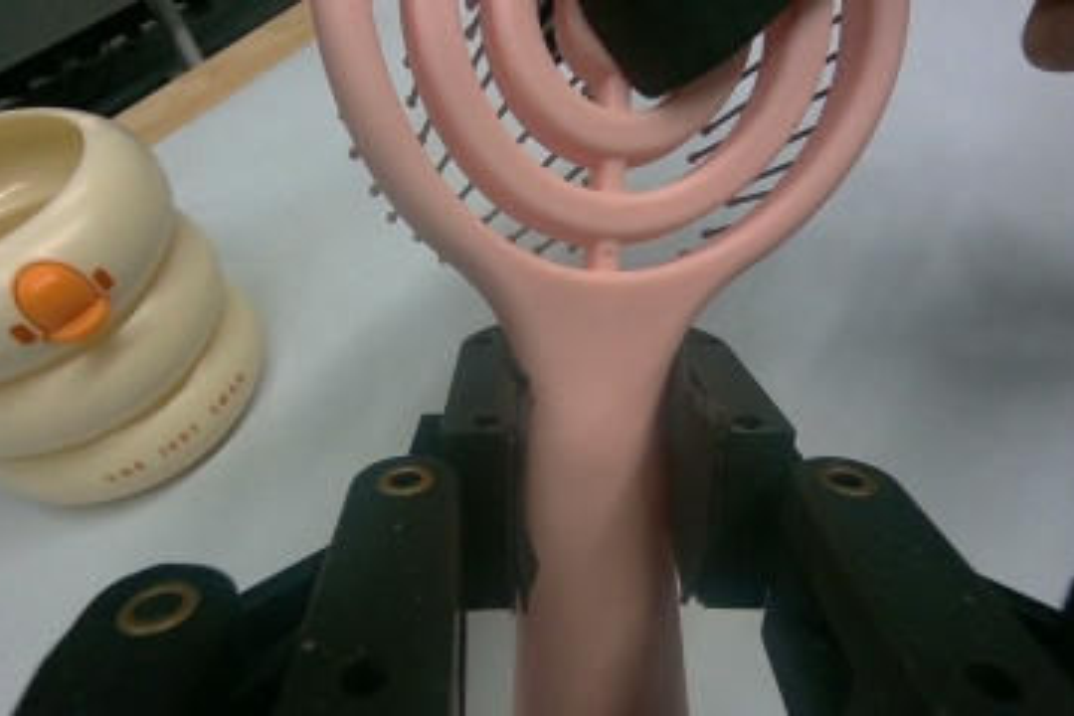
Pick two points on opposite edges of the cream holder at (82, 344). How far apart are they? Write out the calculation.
Real span ≈ 12.2 cm
Edges: (79, 114), (79, 502)
Span in pixels = 502 - 114 = 388 px
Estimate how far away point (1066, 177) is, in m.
0.269
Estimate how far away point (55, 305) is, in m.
0.162
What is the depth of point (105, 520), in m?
0.222
